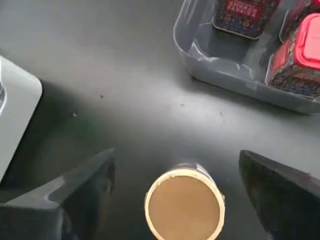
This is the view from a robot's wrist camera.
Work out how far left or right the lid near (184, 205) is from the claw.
Right by 0.007 metres

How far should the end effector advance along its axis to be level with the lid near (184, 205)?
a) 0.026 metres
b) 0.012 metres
a) 0.026 metres

